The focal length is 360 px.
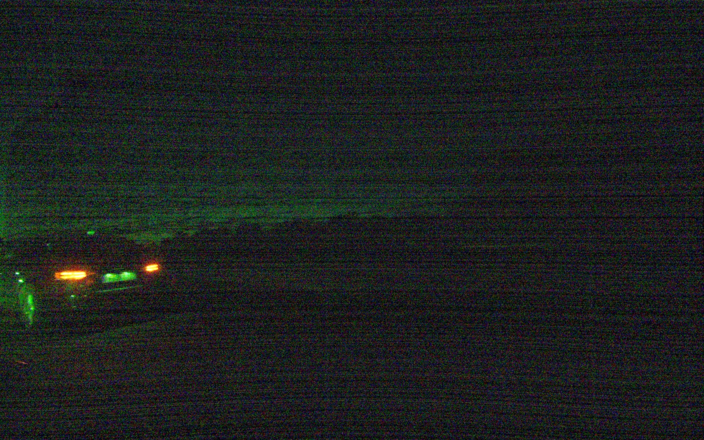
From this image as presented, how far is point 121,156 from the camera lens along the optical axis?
34.5 metres

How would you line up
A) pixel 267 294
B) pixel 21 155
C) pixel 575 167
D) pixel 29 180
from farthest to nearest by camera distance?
pixel 21 155
pixel 29 180
pixel 575 167
pixel 267 294

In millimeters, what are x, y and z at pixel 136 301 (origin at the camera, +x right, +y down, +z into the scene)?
(-3135, 1049, 5235)

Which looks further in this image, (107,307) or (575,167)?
(575,167)

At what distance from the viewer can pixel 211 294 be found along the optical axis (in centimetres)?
877

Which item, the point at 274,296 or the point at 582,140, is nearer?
the point at 274,296

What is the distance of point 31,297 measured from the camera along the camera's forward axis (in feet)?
17.9

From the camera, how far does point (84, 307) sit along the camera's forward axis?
4918 mm

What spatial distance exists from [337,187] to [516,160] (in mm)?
27835

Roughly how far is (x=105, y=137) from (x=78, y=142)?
52.2 ft

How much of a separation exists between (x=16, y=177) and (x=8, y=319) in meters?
59.8

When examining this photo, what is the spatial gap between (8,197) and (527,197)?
69.9m

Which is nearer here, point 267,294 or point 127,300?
point 127,300

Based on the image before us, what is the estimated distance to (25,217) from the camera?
44.5 m

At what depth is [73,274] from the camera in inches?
197

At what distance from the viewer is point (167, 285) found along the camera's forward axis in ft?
18.7

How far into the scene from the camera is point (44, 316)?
543cm

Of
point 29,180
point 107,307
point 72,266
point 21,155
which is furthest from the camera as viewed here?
point 21,155

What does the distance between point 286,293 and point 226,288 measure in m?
1.81

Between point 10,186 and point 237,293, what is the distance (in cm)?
6208

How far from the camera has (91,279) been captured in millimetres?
4921

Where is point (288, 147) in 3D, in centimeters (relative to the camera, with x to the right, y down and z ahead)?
(-312, -369, 1743)

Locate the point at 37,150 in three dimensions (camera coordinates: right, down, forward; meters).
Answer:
(-39.81, -9.21, 45.50)
